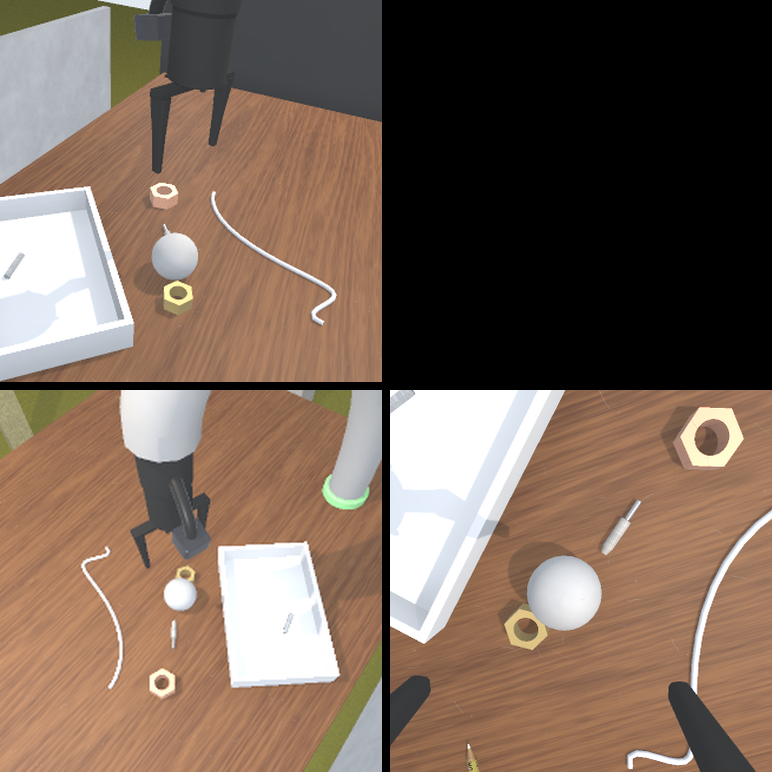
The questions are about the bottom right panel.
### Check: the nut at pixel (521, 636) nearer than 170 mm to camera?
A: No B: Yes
A

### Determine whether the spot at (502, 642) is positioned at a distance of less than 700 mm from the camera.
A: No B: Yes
B

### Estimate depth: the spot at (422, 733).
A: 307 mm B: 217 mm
A

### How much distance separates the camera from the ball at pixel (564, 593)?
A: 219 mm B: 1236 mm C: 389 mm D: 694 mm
A

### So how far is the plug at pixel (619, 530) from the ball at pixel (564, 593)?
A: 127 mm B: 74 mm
B

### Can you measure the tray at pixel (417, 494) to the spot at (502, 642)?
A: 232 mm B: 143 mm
B

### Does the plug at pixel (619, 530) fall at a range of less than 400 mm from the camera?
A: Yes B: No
A

